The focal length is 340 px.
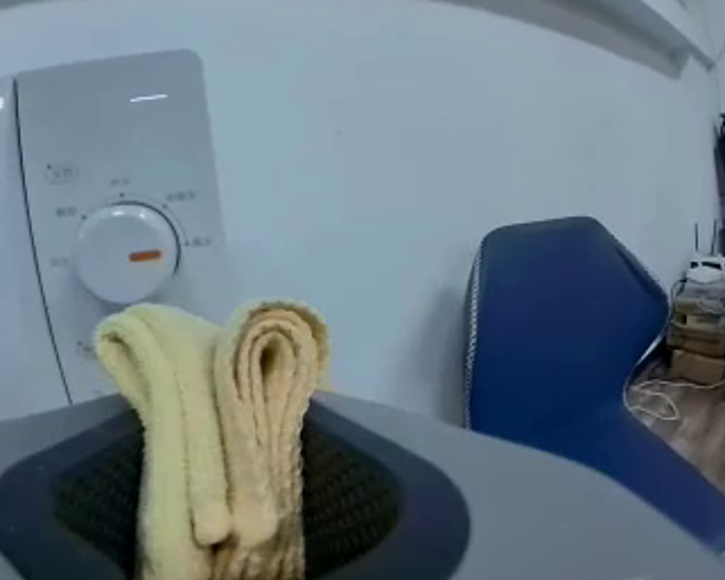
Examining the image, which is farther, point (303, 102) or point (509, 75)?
point (509, 75)

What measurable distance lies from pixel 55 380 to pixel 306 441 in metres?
0.103

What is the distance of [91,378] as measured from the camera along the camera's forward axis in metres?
0.108

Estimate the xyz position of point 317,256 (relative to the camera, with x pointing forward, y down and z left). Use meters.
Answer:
(0.602, -0.059, 0.077)

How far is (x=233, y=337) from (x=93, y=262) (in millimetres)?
63

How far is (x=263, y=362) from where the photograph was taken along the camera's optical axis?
0.089 meters

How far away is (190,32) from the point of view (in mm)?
411

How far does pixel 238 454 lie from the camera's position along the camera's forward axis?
3.17 inches

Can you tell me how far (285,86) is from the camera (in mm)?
512

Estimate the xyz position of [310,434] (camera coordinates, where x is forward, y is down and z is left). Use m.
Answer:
(0.094, 0.040, 0.012)

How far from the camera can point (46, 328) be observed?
0.311 feet

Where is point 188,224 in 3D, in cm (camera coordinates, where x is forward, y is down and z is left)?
(11.8, -2.4, 6.6)

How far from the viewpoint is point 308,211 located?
0.577 metres

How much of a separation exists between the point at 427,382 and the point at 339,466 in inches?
29.11

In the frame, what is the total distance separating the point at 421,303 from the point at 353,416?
65.3 centimetres

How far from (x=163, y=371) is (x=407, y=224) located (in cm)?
64.0

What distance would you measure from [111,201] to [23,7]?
624 mm

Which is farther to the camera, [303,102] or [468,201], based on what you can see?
[468,201]

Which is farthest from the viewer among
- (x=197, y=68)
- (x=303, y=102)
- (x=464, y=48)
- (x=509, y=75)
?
(x=509, y=75)

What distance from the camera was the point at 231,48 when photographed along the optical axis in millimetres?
451

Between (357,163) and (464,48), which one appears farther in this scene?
(464,48)

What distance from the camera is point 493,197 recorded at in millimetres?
792

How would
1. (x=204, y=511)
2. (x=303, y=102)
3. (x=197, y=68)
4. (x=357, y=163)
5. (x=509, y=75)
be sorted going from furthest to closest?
(x=509, y=75), (x=357, y=163), (x=303, y=102), (x=197, y=68), (x=204, y=511)
